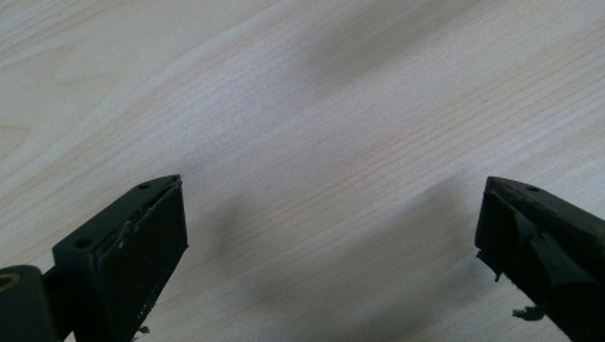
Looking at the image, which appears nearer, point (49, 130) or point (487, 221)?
point (487, 221)

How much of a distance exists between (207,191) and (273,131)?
0.033 m

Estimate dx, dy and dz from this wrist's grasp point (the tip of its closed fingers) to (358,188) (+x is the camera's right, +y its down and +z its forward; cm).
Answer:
(1.0, -0.1, -0.3)

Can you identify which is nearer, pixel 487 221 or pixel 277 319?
pixel 487 221

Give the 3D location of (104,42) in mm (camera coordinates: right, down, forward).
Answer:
(-81, -53, 125)

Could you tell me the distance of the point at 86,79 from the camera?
12.4cm

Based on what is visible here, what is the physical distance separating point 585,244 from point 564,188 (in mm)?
58

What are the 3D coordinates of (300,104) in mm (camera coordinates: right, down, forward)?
(-1, -25, 116)

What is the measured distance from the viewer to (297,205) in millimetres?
112

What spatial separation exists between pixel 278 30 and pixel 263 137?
1.66 inches

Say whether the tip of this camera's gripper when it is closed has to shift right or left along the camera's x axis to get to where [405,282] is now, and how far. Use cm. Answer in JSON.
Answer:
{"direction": "right", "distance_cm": 2.6}

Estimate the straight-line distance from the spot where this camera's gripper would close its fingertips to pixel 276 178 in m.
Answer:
0.020

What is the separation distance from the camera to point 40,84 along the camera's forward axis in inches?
4.96

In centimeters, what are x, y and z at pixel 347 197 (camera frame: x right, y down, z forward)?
(1.6, 0.9, 11.1)

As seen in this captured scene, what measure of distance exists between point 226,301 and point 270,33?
0.102 metres

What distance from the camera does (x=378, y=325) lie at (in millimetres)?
106

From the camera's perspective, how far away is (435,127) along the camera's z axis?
11.0 cm

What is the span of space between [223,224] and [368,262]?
5.4 cm

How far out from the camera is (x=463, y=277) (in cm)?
10.5

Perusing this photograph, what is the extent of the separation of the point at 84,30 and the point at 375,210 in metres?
0.137

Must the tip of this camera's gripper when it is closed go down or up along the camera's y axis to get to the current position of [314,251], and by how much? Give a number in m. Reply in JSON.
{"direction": "down", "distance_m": 0.021}

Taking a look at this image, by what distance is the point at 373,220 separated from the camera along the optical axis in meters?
0.109

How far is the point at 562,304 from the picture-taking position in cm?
6.2

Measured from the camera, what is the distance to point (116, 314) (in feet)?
0.201
